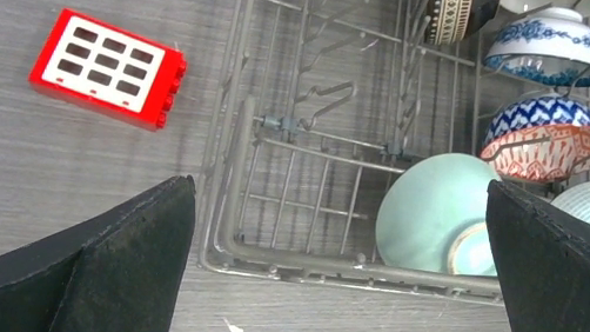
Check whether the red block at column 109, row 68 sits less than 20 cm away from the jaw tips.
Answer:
Nope.
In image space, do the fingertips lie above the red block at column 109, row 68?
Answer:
Nope.
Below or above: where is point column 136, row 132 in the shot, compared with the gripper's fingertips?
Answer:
Above.
